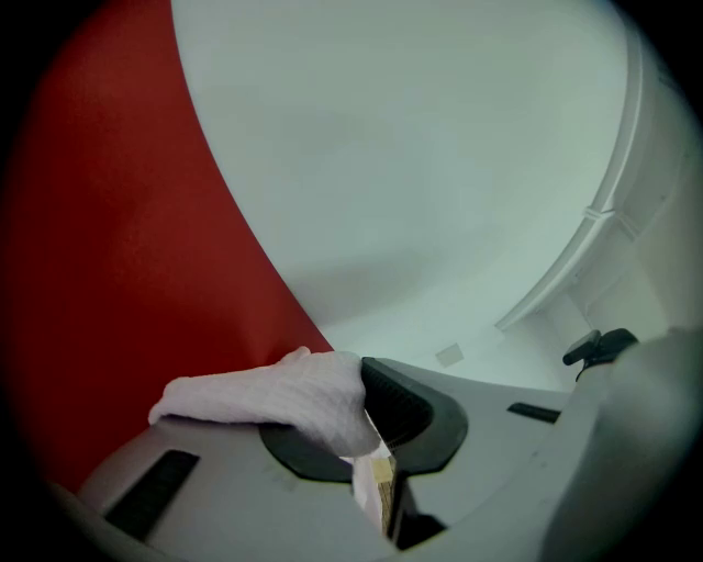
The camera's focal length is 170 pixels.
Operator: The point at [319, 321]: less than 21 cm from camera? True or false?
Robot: false
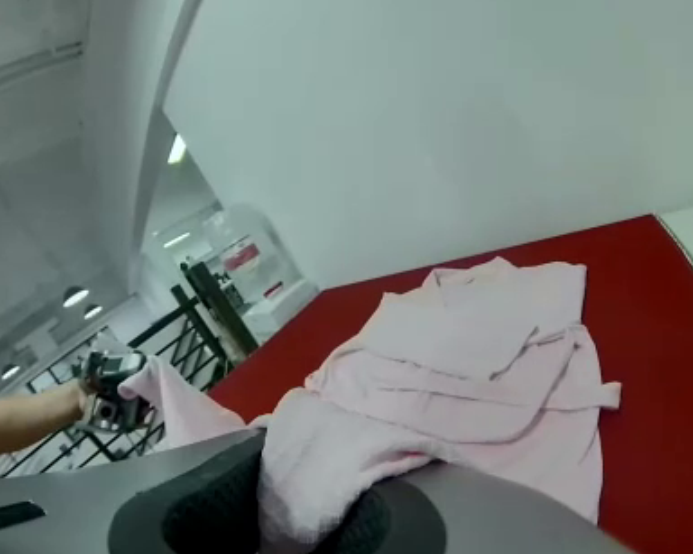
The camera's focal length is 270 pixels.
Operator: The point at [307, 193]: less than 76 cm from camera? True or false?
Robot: false
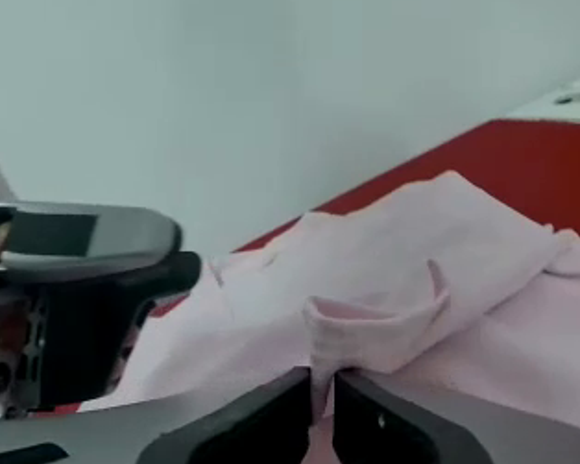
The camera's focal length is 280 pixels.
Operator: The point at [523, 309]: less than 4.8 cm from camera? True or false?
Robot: false
